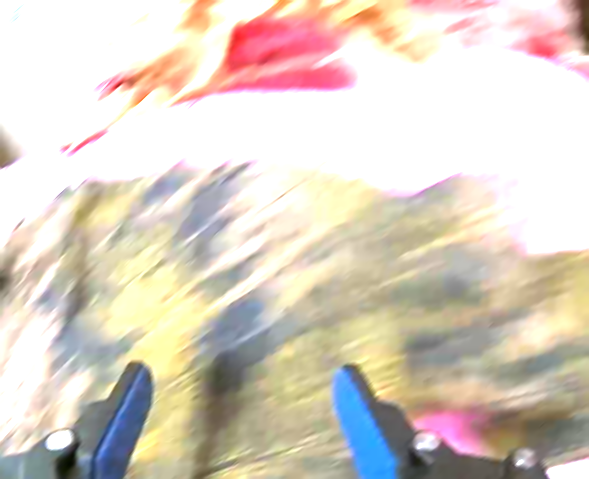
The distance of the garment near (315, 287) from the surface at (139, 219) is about 153 mm.
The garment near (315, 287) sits 198 mm from the camera.
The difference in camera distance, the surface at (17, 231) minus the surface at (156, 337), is 91 mm.
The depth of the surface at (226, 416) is 166 mm.
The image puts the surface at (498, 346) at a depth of 154 mm.
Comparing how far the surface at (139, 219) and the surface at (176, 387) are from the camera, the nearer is the surface at (176, 387).
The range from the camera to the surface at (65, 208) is 279 mm.
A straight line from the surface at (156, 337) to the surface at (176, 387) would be 38 mm long.
